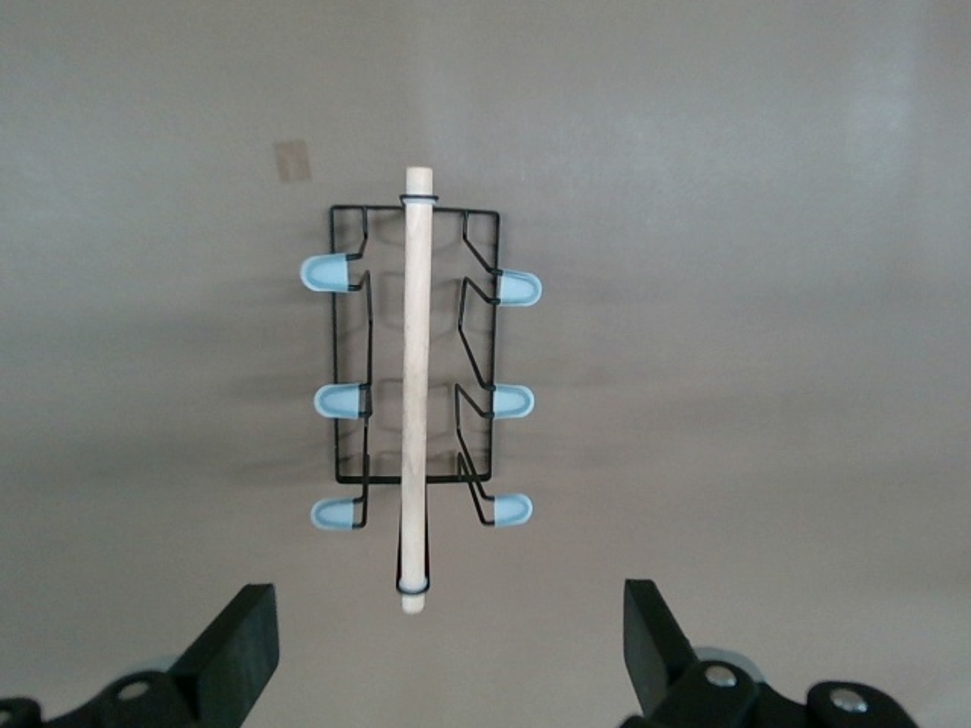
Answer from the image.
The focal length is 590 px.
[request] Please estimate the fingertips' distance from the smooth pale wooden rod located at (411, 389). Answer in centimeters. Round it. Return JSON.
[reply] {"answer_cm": 16}
